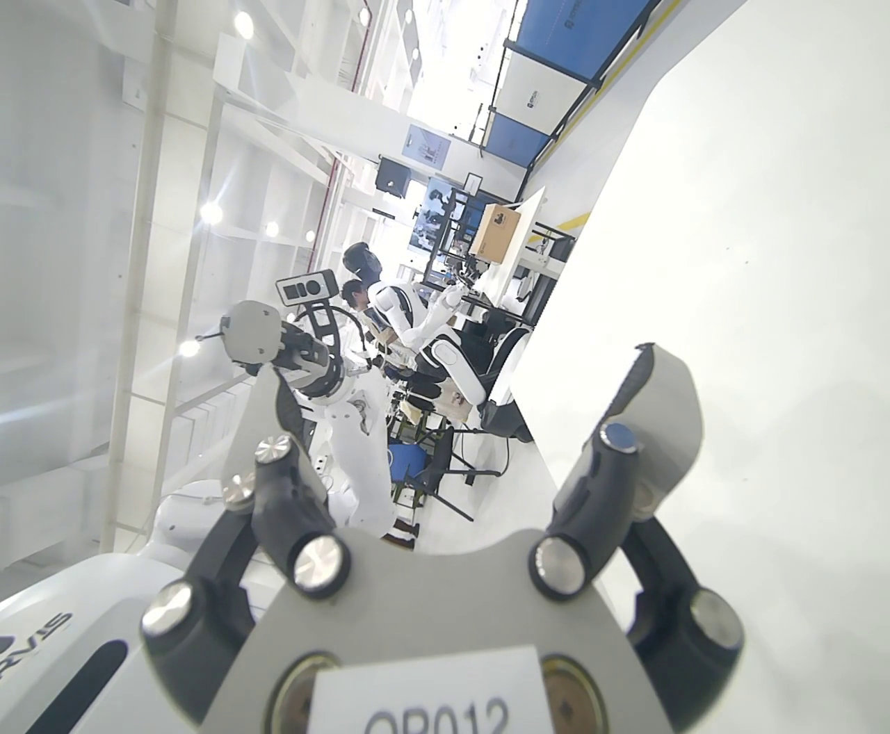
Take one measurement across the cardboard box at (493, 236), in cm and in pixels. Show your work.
Physical size ~ 33.0 cm
Opposite edges: (485, 260), (504, 207)
Size in the image = sqrt((504 - 485)**2 + (260 - 207)**2) = 56 px
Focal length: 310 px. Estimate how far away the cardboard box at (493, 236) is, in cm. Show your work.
Depth = focal length * physical size / size in the image = 310 * 33.0 / 56 = 182.7 cm
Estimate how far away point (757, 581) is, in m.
0.162
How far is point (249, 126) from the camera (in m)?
3.406
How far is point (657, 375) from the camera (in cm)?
8.4
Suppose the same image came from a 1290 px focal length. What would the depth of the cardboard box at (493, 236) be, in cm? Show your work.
Depth = focal length * physical size / size in the image = 1290 * 33.0 / 56 = 760.2 cm
